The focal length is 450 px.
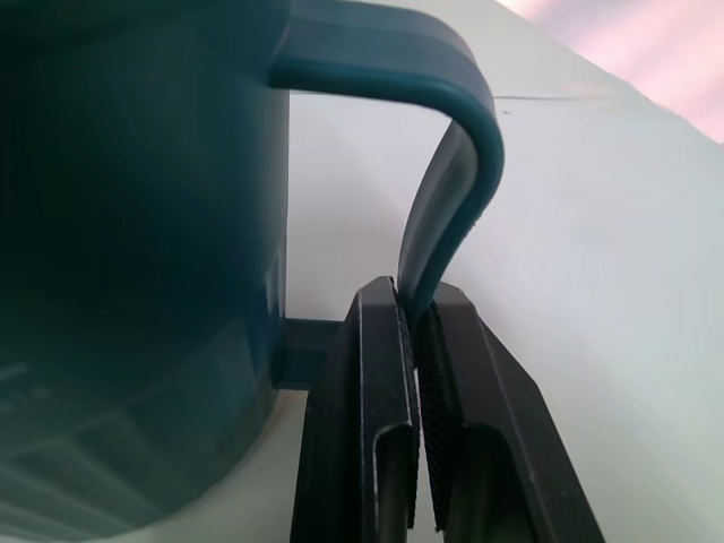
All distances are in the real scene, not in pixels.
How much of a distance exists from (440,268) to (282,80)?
35 mm

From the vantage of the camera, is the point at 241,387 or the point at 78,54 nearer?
the point at 78,54

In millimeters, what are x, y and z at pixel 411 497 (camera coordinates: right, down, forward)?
(8, 32, 63)

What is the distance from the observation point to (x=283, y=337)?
93 millimetres

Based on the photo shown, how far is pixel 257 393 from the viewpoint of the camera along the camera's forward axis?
0.086 m

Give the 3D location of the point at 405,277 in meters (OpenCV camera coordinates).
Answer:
(0.008, 0.001, 0.076)

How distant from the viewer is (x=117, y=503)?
0.082 metres

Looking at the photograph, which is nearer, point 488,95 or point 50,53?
point 50,53

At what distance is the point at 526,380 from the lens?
0.064 m

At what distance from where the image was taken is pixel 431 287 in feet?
0.236

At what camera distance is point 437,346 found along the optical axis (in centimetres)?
6.9

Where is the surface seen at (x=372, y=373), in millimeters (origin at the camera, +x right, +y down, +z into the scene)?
(2, 14, 62)

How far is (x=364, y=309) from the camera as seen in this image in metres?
0.072

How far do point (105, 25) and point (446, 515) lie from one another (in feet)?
0.245

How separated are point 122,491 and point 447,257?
0.072m

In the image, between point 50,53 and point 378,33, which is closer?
point 50,53

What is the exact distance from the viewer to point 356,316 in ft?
0.236

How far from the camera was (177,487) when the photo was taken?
0.088 m

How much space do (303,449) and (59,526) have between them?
57 millimetres

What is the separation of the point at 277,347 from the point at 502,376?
44 millimetres

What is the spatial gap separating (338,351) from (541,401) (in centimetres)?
3.0
